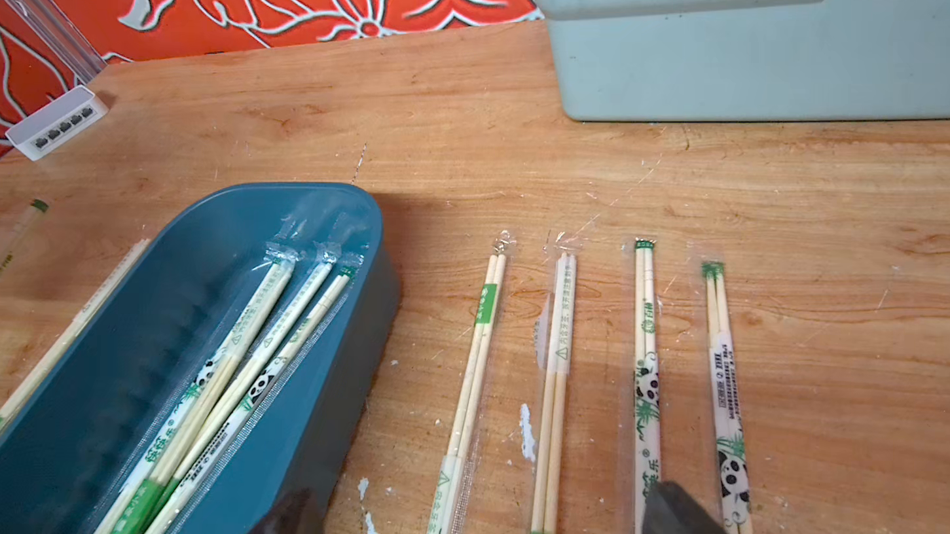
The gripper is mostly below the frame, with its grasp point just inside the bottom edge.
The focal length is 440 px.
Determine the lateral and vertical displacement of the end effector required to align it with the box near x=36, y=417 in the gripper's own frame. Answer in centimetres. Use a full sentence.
The in-plane displacement from the gripper axis to the box near x=36, y=417 amounts to 23.6 centimetres to the left and 8.6 centimetres down.
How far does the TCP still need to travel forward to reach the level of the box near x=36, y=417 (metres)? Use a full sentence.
The remaining forward travel before the fingers are even with the box near x=36, y=417 is 0.107 metres.
